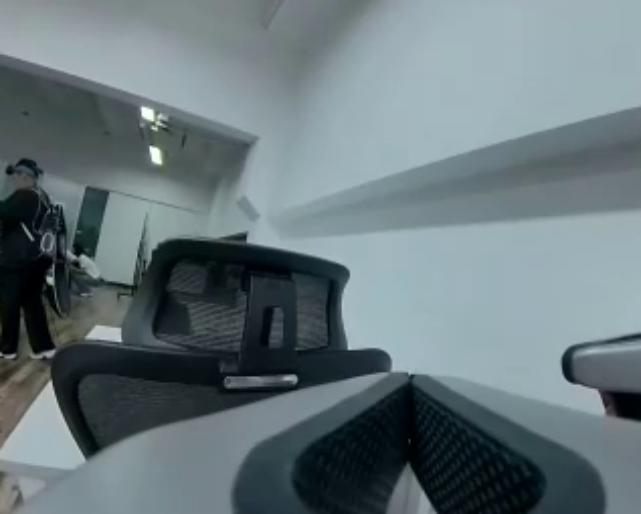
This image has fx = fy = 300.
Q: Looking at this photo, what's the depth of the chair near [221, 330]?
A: 0.416 m.
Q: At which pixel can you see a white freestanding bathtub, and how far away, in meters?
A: White freestanding bathtub not found.
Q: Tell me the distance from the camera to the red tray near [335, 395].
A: No red tray in view.
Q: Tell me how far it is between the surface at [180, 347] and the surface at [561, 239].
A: 0.777 m.
